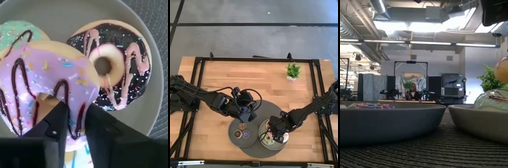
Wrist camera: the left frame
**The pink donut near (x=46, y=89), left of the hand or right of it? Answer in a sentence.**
Aligning the TCP with the pink donut near (x=46, y=89) requires a shift to the left.

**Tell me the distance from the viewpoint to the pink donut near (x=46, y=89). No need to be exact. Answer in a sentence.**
The camera is separated from the pink donut near (x=46, y=89) by 97 millimeters.

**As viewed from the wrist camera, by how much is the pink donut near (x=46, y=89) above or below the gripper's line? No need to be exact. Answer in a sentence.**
For the arm to point straight at the pink donut near (x=46, y=89), its up/down shift in the gripper's own frame is 19 millimeters up.

